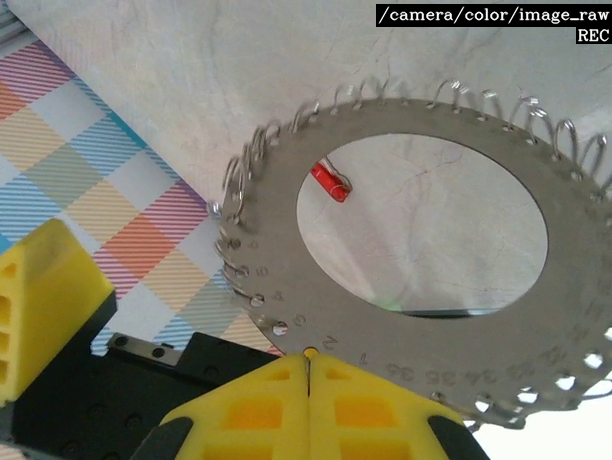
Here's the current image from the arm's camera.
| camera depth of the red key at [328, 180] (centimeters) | 35.8 |
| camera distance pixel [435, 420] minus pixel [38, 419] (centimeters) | -8.3 |
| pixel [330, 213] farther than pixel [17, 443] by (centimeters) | 27.4 |
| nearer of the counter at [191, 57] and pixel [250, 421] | pixel [250, 421] |
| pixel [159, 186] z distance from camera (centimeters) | 70.6 |
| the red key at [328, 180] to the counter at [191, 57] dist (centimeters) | 18.0 |
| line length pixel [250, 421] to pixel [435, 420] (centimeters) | 3.4 |
